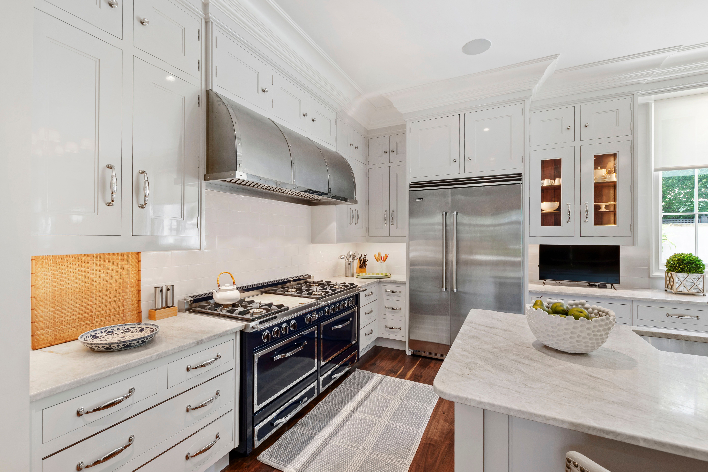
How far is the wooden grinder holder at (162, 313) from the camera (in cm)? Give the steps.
Opposite edges: (148, 315), (177, 310)
Real span ≈ 19.6 cm
Span in pixels = √((177 − 148)² + (315 − 310)²) = 29 px
Focal length ≈ 290 px
Distance = focal length × real span / span in pixels = 290 × 19.6 / 29 = 196.0 cm
